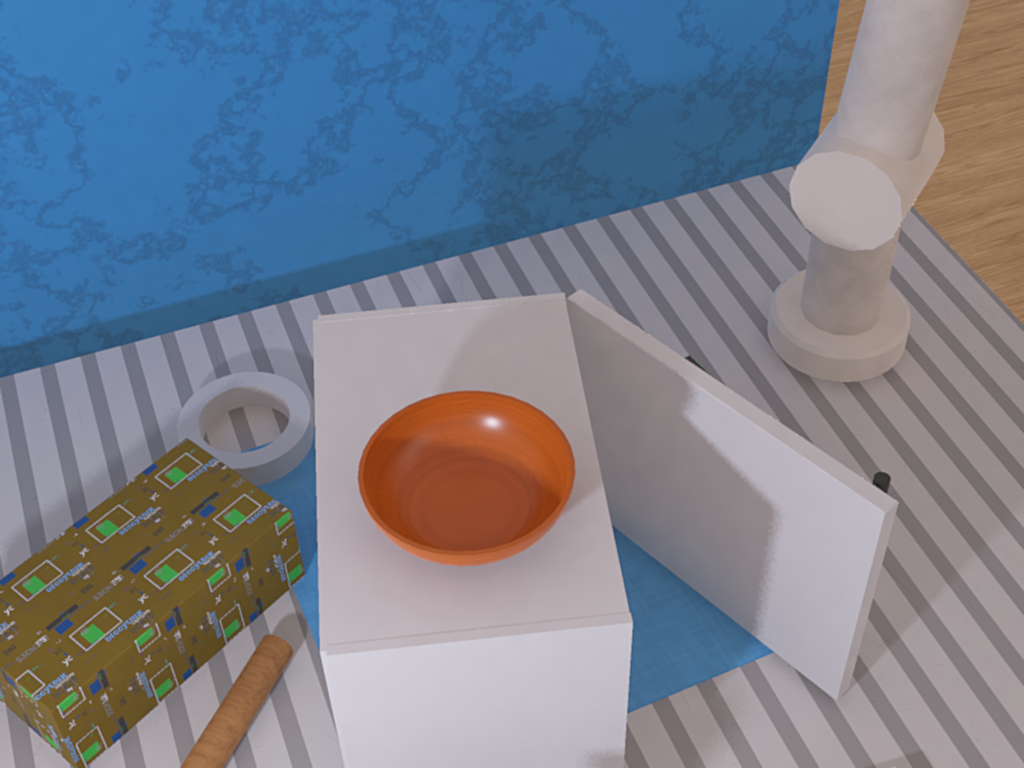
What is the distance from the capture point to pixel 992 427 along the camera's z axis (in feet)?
3.888

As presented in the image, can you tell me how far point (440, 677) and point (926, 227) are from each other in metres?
0.772

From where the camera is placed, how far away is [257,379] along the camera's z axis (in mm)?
1208

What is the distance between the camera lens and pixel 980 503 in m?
1.129

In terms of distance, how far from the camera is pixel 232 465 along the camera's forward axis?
1.141m

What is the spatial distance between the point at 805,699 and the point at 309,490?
16.62 inches

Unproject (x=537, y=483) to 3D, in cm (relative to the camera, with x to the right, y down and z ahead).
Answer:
(1.5, 6.0, 86.3)

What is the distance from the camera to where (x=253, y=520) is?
1030 millimetres

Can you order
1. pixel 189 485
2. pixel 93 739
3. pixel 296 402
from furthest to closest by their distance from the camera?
1. pixel 296 402
2. pixel 189 485
3. pixel 93 739

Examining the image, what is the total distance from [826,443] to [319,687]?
1.508 feet

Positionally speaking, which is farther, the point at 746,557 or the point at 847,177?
the point at 847,177

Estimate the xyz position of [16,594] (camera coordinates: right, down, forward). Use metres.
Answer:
(-0.345, 0.146, 0.989)

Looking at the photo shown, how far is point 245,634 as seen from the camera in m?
1.059

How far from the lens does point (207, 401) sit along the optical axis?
119.2 centimetres

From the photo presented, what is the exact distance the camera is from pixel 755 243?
1357 millimetres

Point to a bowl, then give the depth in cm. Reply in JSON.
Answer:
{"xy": [466, 477], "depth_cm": 87.5}

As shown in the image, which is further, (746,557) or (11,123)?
(11,123)

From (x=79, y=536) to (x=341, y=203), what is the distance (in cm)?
47.8
